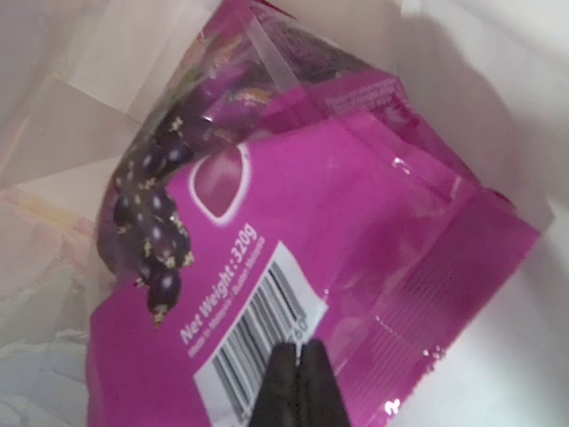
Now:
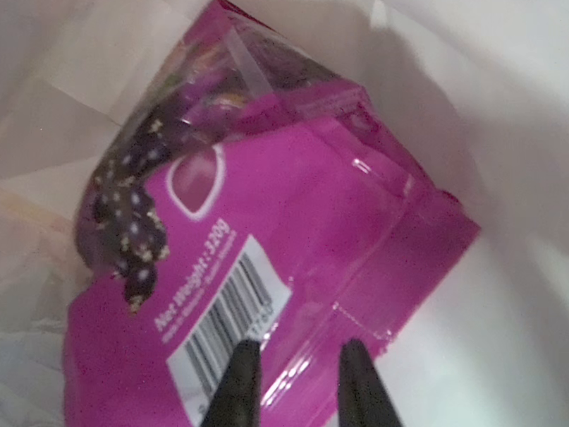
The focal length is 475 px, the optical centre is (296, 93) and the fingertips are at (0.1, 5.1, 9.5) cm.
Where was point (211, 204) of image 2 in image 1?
[236, 208]
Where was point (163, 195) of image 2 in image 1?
[186, 198]
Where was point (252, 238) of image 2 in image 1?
[282, 245]
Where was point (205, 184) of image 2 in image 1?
[230, 187]
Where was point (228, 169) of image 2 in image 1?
[254, 170]
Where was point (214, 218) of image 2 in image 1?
[241, 223]
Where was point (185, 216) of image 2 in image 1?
[210, 220]
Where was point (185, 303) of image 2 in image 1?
[212, 314]
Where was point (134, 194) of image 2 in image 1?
[155, 197]
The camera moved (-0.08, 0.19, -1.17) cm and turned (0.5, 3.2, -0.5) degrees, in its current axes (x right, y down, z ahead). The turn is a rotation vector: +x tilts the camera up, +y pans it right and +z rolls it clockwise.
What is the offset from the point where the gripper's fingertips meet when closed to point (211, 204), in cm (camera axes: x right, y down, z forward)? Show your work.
In image 1: (236, 208)
Lens distortion: small
Corrected for the turn = (236, 208) rotated by (-0.5, -3.2, 0.5) degrees = (208, 213)
Disparity in y = 213 - 204 = 9 px, too small to triangulate
Depth: about 16.6 cm
Right of the camera: about -3.0 cm
Down from the camera: about 3.6 cm
Offset = (right, down, depth) - fingertips = (-3.0, 3.6, 16.6) - (0.1, 5.1, 9.5) = (-3.1, -1.5, 7.1) cm
Between the fingers? no
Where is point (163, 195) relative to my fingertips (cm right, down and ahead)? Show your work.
In image 1: (186, 198)
Lens distortion: small
Corrected for the turn = (186, 198) rotated by (-0.5, -3.2, 0.5) degrees = (156, 203)
Disparity in y = 203 - 195 = 8 px, too small to triangulate
Depth: about 17.9 cm
Right of the camera: about -5.0 cm
Down from the camera: about 3.6 cm
Offset = (right, down, depth) - fingertips = (-5.0, 3.6, 17.9) - (0.1, 5.1, 9.5) = (-5.1, -1.5, 8.4) cm
Between the fingers? no
